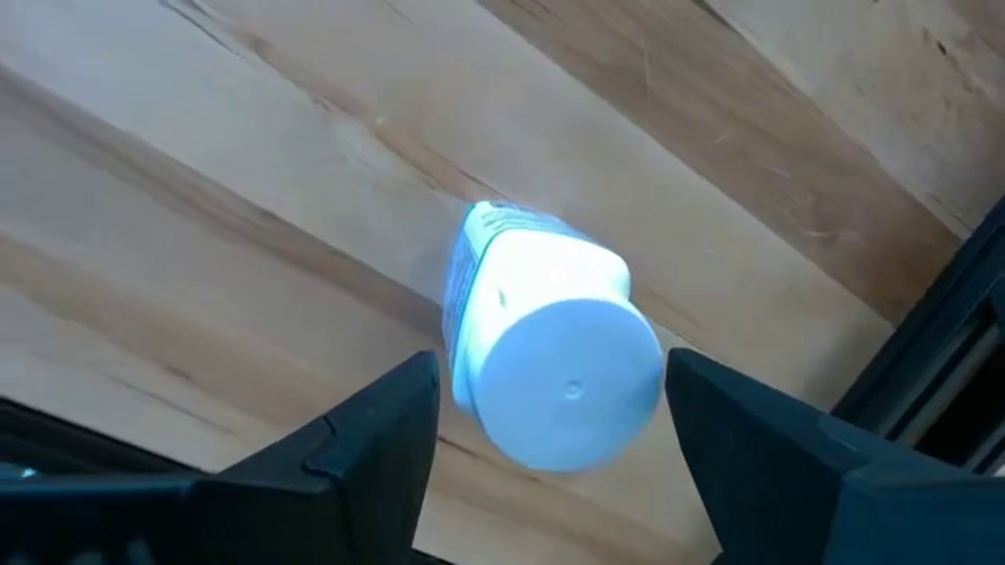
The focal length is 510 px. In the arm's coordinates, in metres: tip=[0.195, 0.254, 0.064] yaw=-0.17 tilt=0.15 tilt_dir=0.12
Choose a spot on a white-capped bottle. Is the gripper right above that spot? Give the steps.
White-capped bottle: pixel (542, 353)
Where the gripper would land: (562, 369)
Error right in the image ≈ -0.007 m
Error up in the image ≈ 0.011 m
Image right, in the arm's axes = (cos(yaw), sin(yaw)) = (cos(-0.17), sin(-0.17)) = (0.986, -0.169)
Image up, in the arm's axes = (-sin(yaw), cos(yaw)) = (0.169, 0.986)
Move = error right × image right + error up × image up = -0.007 × (0.986, -0.169) + 0.011 × (0.169, 0.986) = (-0.005, 0.012) m
New position = tip + move = (0.195, 0.254) + (-0.005, 0.012) = (0.190, 0.266) m
Length of the move = √((-0.005)² + 0.012²) = 0.013 m
Lined up (within 0.02 m)? 0.013 < 0.02, so yes
